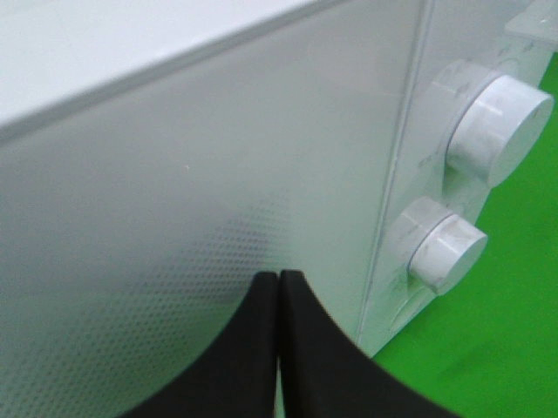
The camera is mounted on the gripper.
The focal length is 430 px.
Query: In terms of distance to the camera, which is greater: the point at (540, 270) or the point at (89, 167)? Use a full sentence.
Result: Measured from the camera, the farther of the point at (540, 270) and the point at (89, 167) is the point at (540, 270).
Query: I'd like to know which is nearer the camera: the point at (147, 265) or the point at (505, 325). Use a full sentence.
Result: Between the point at (147, 265) and the point at (505, 325), the one that comes first in depth is the point at (147, 265).
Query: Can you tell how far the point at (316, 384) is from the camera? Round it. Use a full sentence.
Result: Looking through the camera, the point at (316, 384) is about 3 in away.
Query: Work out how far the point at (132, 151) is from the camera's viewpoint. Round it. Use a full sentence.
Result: The point at (132, 151) is at a depth of 3 in.
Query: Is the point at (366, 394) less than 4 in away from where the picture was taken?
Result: Yes
